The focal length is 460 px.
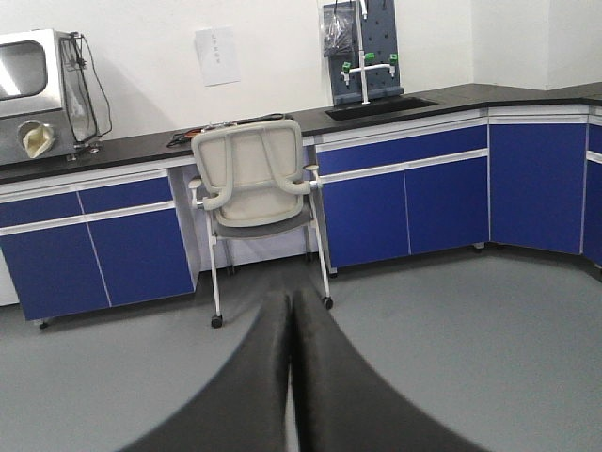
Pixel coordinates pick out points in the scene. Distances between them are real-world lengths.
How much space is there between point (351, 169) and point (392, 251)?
0.46m

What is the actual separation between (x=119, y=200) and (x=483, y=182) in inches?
64.62

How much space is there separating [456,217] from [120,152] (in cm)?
159.6

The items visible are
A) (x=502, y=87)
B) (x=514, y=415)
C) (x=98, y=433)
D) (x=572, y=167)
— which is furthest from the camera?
(x=502, y=87)

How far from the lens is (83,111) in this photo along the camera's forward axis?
2266 mm

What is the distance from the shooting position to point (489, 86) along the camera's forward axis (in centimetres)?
248.5

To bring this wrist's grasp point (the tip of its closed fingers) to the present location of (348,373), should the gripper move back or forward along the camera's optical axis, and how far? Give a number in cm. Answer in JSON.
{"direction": "back", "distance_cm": 4.1}

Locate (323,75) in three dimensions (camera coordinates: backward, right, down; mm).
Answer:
(-2631, 190, -732)

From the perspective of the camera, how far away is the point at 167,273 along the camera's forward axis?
2.14 metres

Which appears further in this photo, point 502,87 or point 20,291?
point 502,87

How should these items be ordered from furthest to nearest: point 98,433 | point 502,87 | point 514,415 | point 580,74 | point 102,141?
point 102,141
point 502,87
point 580,74
point 98,433
point 514,415

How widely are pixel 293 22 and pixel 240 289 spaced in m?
1.45

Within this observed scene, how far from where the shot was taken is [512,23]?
7.372ft

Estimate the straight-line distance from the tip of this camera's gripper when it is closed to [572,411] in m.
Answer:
1.53

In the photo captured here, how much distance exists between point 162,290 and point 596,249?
187.0cm

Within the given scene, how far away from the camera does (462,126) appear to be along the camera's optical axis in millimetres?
2069

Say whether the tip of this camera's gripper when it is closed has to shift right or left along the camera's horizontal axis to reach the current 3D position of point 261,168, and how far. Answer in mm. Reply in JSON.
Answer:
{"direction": "left", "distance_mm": 110}

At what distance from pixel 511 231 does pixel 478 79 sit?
3.197 feet

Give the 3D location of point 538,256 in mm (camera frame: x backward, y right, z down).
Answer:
(-2157, 1148, 237)

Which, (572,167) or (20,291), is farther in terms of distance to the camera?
(20,291)

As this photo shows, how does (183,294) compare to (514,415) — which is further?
(183,294)

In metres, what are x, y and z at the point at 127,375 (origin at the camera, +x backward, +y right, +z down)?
(-1.780, -0.616, 0.647)

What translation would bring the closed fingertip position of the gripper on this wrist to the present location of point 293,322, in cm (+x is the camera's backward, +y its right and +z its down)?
(2.1, 0.1, -0.5)

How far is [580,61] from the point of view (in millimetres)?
2060

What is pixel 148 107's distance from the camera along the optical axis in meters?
2.57

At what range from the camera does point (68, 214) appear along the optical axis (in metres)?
2.01

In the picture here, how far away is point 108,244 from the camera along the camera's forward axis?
2.07m
